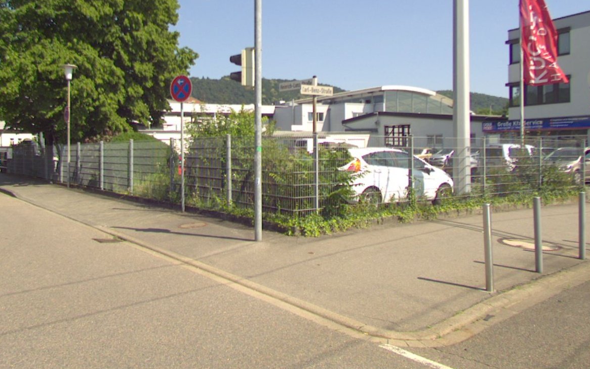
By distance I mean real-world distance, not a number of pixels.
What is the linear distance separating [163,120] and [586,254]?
20.5 meters

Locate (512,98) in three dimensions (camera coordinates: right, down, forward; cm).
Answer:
(1766, -701, 4445)

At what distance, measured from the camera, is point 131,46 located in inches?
799

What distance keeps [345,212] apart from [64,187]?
44.4ft

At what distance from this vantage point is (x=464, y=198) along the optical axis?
11.6 metres

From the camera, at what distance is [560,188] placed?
1402cm

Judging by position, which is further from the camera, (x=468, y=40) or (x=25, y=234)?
(x=468, y=40)

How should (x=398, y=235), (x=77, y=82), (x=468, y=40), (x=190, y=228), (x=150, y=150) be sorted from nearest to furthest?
(x=398, y=235), (x=190, y=228), (x=468, y=40), (x=150, y=150), (x=77, y=82)

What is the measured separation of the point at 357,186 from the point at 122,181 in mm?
8766

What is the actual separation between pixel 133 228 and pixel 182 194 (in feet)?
7.33

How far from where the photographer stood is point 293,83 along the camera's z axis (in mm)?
9163

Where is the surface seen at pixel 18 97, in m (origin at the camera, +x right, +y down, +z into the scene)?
(-11.54, -3.50, 19.61)

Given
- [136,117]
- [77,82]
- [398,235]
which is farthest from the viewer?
[136,117]

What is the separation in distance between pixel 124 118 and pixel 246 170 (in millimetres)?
13663

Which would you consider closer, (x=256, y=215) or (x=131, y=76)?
(x=256, y=215)

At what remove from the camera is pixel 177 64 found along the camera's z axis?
2309cm

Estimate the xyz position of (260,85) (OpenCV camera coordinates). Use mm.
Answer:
(-523, -1450, 7550)

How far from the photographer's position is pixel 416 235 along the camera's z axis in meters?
8.64

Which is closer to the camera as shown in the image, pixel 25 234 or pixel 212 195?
pixel 25 234

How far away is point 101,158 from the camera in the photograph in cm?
1539

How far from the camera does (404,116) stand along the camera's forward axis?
5466 centimetres

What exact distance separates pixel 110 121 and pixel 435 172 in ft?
45.5

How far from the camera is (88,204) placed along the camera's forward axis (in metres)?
13.7
